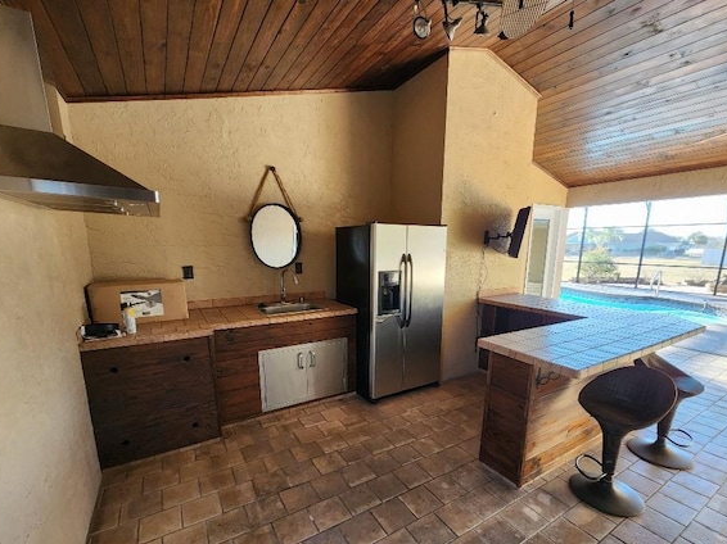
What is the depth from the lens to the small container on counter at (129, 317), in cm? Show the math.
Edge pixels: (127, 304), (131, 334)
True size across the view ≈ 20.9 cm
Size in the image = √((131 - 127)² + (334 - 304)²) = 30 px
Focal length ≈ 340 px
Distance from the camera = focal length · true size / size in the image = 340 · 20.9 / 30 = 236.9 cm
